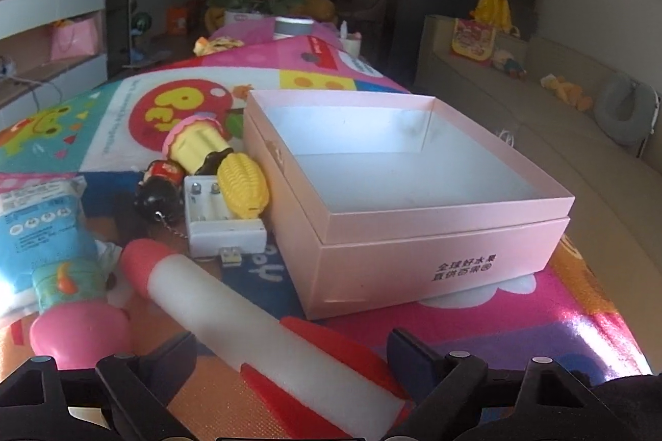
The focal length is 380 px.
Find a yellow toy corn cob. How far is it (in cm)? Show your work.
Pixel: (245, 187)
Edges: (223, 194), (265, 177)
Span in the image = sqrt((265 - 223)**2 + (194 - 177)**2) = 45 px
Real span ~ 2.9 cm
Depth = focal length * real span / span in the image = 380 * 2.9 / 45 = 24.5 cm
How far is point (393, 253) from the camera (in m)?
0.193
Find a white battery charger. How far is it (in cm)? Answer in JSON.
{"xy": [218, 217], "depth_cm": 24.8}
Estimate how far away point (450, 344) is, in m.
0.195
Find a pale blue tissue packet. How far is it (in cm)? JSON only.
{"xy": [32, 223], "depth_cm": 18.3}
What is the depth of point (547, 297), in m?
0.227
